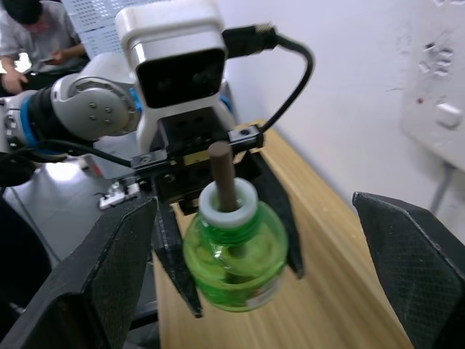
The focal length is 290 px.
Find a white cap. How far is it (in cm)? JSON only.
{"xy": [245, 192], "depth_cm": 11.4}
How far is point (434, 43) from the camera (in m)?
0.20
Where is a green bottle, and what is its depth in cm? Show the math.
Position in the image: (235, 250)
Edges: (189, 228), (285, 263)
Size in the image = √((285 − 189)² + (263 − 228)²) = 102 px
Real size ≈ 4.5 cm
Depth = focal length × real size / size in the image = 290 × 4.5 / 102 = 12.8 cm
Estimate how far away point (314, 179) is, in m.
0.50
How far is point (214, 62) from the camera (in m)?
0.14
